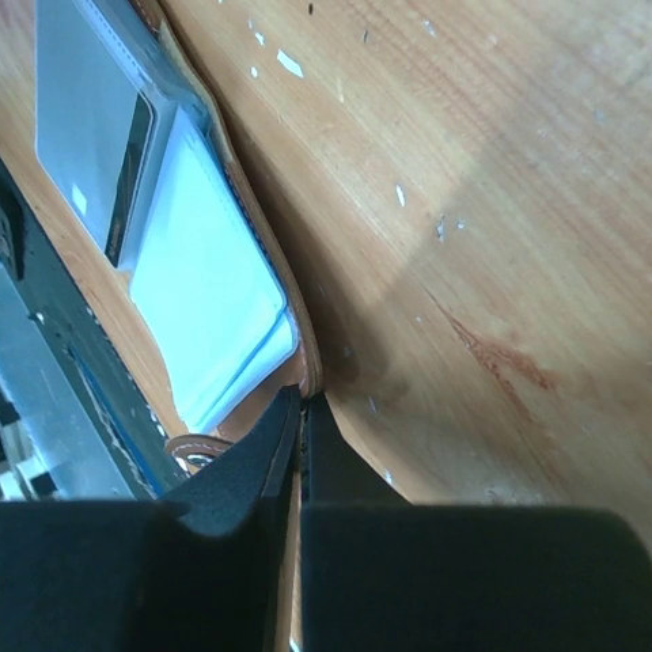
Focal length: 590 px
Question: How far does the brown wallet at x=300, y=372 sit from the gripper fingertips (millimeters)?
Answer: 8 millimeters.

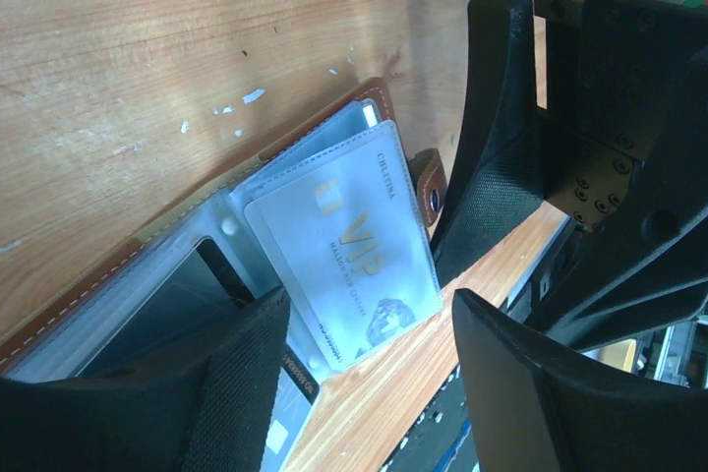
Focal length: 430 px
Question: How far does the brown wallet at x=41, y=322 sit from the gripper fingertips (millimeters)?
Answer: 92 millimeters.

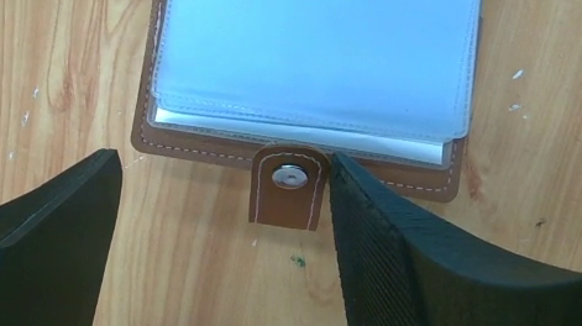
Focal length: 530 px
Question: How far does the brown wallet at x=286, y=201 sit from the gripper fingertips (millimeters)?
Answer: 24 millimeters.

